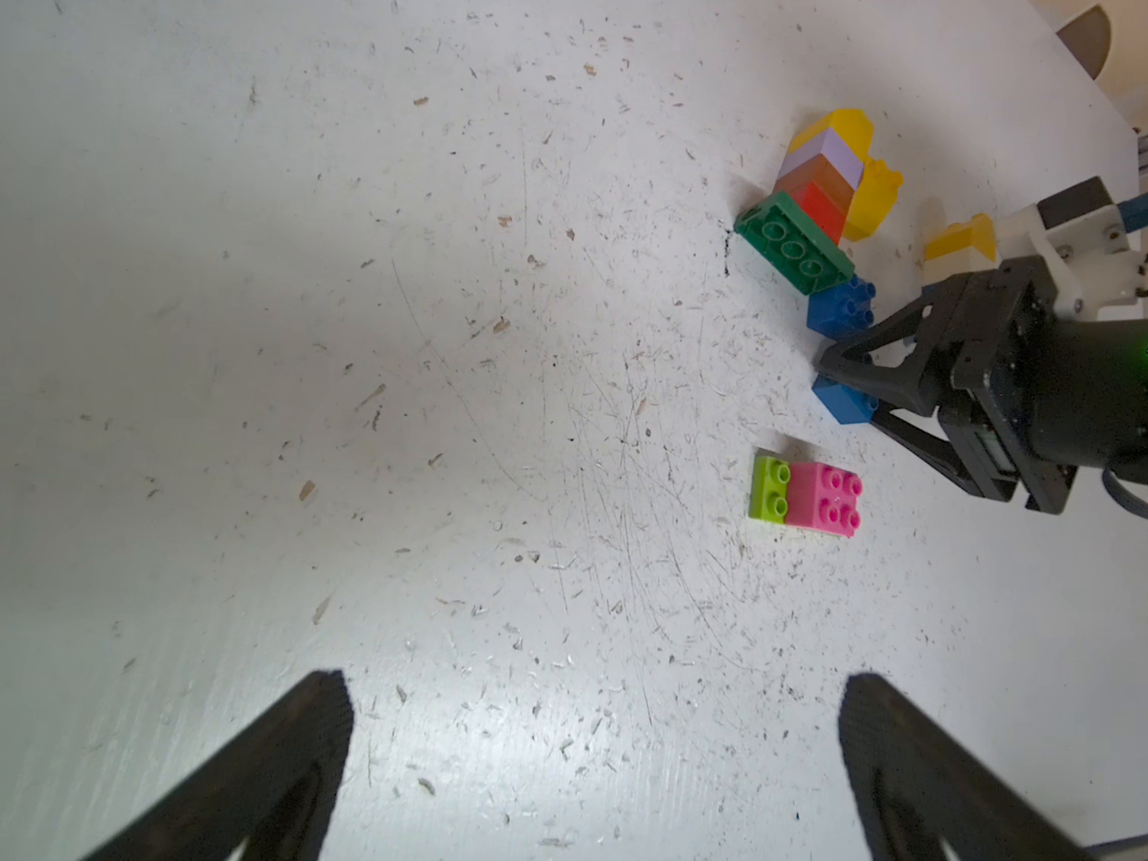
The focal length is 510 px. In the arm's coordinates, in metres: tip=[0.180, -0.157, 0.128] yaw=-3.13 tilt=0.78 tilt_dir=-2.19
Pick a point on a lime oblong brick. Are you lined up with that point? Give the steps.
Lime oblong brick: at (768, 488)
Spot straight below the gripper: (440, 592)
Gap right in the image ≈ 0.168 m
Gap up in the image ≈ 0.036 m
Image right, in the arm's axes = (cos(yaw), sin(yaw)) = (cos(-3.13), sin(-3.13)) = (-1.000, -0.012)
Image up, in the arm's axes = (-sin(yaw), cos(yaw)) = (0.012, -1.000)
Move = gap right × image right + gap up × image up = 0.168 × (-1.000, -0.012) + 0.036 × (0.012, -1.000) = (-0.168, -0.038) m
New position = tip + move = (0.180, -0.157) + (-0.168, -0.038) = (0.012, -0.195) m
Length of the move = √((-0.168)² + (-0.038)²) = 0.172 m
Lined up (within 0.02 m)? 0.172 ≥ 0.02, so no
